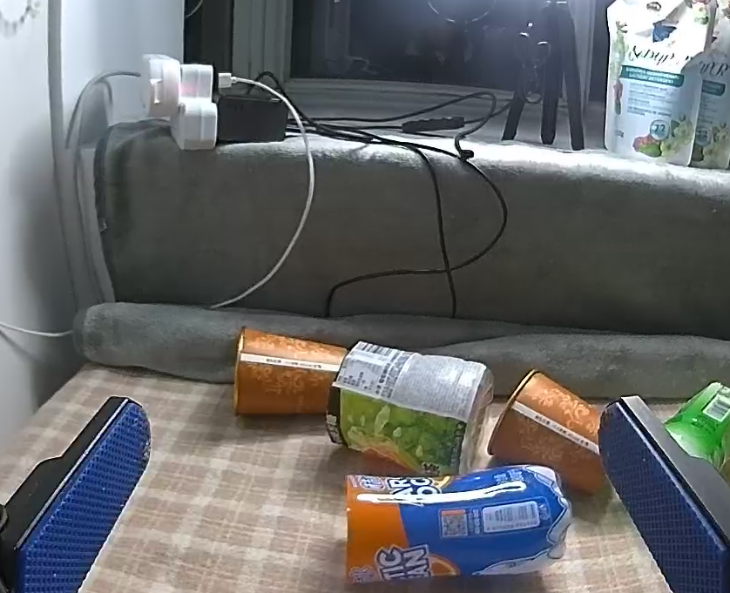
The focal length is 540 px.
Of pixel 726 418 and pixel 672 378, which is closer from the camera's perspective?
pixel 726 418

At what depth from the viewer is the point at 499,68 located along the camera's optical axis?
43.83 inches

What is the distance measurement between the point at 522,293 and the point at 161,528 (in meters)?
0.348

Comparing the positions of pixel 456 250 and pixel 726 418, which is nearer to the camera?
pixel 726 418

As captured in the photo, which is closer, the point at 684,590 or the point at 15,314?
the point at 684,590

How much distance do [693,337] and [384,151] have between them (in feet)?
1.108

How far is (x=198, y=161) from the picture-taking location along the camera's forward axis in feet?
1.456

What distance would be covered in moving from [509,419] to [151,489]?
251mm

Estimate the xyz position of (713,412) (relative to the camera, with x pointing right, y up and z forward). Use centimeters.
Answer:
(25.6, -9.2, 33.0)

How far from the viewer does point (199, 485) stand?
0.346 metres

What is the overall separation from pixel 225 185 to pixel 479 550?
0.351m

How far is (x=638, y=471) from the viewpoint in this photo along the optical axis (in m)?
0.088

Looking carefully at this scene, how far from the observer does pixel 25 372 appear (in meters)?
0.441

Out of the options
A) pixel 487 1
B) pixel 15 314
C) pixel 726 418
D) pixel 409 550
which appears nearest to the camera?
pixel 409 550

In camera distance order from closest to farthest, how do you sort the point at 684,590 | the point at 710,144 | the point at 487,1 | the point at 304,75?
the point at 684,590
the point at 710,144
the point at 487,1
the point at 304,75

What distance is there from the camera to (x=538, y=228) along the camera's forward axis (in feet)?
1.434

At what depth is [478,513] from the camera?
264 millimetres

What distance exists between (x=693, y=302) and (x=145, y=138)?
1.782ft

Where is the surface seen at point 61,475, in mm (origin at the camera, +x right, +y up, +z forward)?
(-53, -32, 79)

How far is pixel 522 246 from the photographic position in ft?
1.459

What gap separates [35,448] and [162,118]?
12.43 inches

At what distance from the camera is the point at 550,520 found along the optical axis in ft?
0.850

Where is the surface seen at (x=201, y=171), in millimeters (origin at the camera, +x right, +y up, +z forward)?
(-144, 108, 446)
